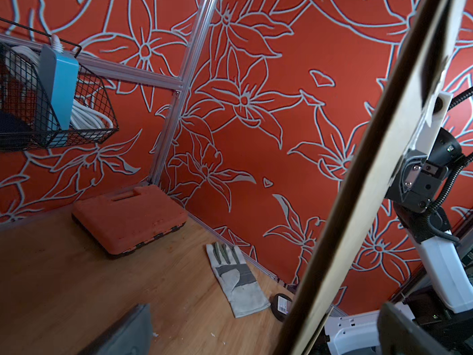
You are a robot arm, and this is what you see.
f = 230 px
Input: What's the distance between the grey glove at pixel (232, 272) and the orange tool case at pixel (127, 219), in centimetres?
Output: about 35.2 cm
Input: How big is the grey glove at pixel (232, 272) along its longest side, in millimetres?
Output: about 253 mm
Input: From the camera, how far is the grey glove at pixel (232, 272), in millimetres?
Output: about 742 mm
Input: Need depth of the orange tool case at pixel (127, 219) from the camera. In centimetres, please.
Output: about 64.8 cm
